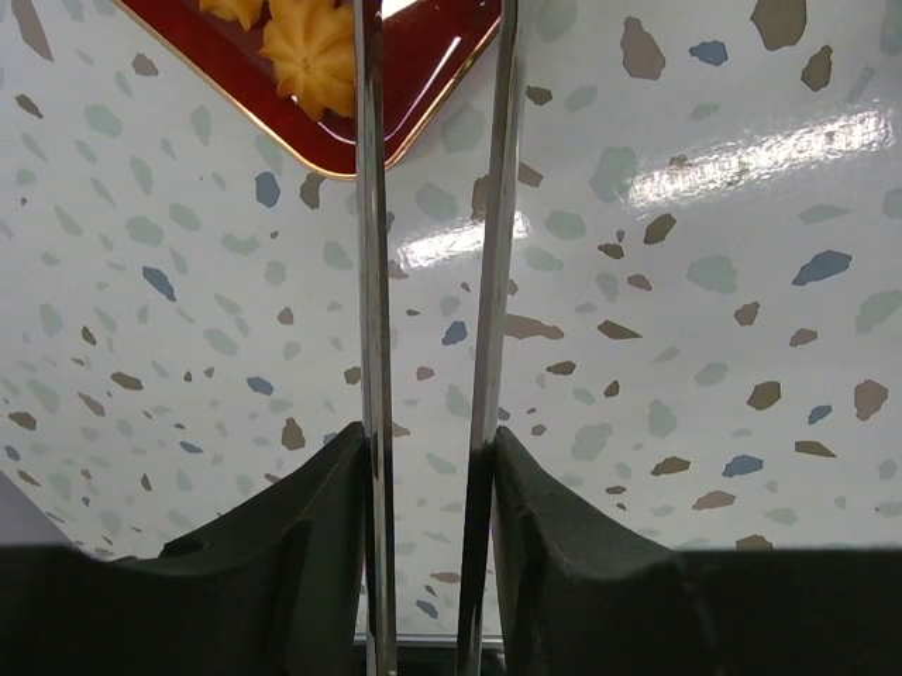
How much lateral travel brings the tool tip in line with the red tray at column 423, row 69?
left by 0.4 centimeters
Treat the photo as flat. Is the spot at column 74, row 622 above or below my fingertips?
below
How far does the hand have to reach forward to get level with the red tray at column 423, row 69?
12.0 centimeters
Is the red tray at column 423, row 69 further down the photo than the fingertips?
no
